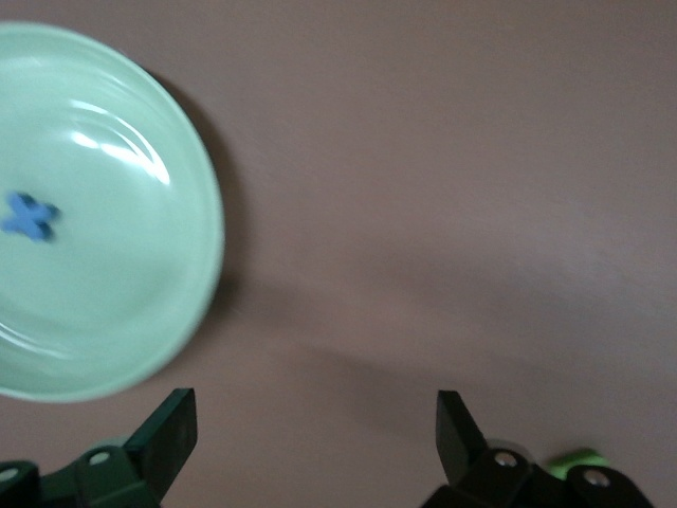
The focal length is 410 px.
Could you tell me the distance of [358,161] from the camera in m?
0.236

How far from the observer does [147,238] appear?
236 mm

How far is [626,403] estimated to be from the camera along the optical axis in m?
0.254

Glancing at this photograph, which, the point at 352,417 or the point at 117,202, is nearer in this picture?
the point at 117,202

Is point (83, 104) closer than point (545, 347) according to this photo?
Yes

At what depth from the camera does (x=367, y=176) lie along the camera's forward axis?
23.7cm

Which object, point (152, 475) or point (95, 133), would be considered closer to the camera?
point (152, 475)

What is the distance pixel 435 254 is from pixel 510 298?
5.3cm

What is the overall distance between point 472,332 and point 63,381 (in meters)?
0.241

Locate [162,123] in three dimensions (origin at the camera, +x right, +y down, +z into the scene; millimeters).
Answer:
(-97, -73, 219)

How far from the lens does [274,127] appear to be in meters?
0.233

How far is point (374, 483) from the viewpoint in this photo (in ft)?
0.856

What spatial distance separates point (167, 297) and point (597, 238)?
0.833 ft

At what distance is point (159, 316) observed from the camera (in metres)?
0.236

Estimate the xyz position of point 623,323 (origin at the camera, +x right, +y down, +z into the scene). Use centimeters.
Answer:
(17.1, 3.9, 24.7)

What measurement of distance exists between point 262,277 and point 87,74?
0.144 meters

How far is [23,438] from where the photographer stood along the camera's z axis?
0.847ft

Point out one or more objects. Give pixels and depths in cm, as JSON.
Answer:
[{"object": "green plate", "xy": [128, 264], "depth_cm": 23.8}]
